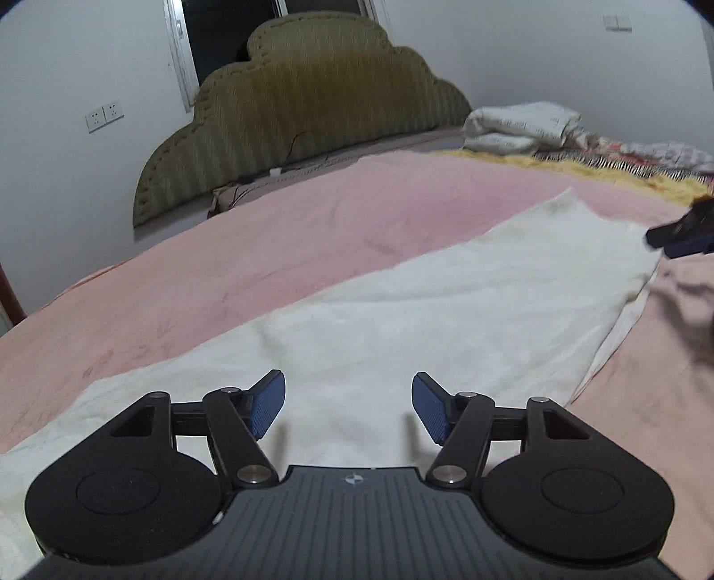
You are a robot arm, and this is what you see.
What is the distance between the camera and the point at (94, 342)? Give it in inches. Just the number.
12.2
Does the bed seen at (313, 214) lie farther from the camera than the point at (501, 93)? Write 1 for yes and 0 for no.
0
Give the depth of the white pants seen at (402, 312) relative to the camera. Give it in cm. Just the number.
23.7
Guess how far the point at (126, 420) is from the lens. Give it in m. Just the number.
0.074
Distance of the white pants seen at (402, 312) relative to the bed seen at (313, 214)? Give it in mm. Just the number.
322
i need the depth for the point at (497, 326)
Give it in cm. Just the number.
20.6
